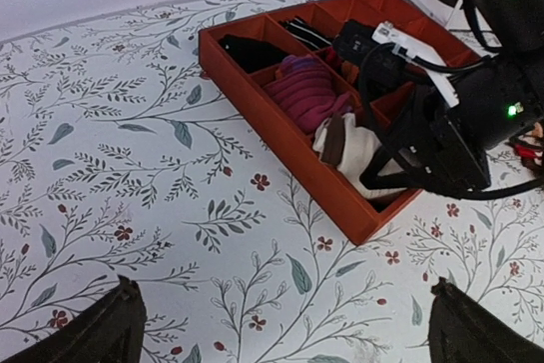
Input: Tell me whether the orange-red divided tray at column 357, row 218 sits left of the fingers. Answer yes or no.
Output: no
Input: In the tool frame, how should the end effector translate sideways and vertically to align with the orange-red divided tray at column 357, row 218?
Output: right 2.3 inches / down 3.4 inches
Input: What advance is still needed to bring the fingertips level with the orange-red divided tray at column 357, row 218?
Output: 5.7 inches
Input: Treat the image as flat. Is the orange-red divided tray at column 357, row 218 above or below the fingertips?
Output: above
